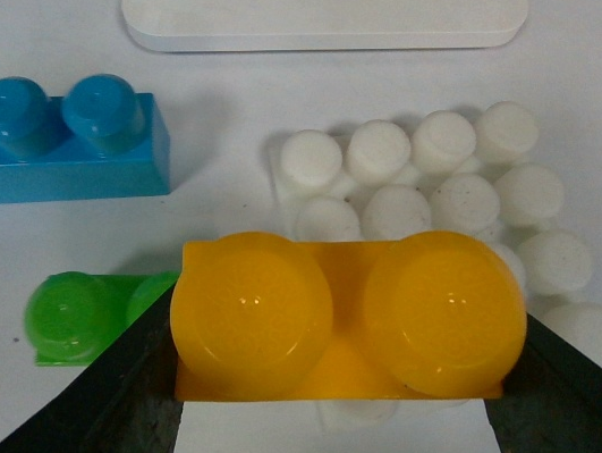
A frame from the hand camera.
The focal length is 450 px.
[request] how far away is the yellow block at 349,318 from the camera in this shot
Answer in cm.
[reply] 8.5
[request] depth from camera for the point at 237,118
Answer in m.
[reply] 0.230
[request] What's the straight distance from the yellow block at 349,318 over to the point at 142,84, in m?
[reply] 0.195
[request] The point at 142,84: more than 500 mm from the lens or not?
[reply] No
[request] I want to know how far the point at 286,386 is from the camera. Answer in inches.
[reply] 2.9
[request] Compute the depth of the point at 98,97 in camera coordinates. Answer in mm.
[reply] 157
